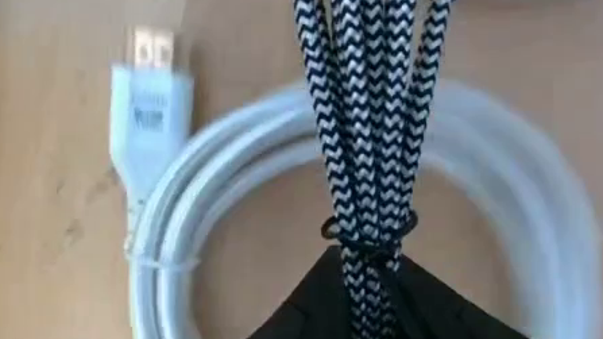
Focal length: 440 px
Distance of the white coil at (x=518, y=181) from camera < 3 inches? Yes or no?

no

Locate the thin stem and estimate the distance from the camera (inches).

not in view

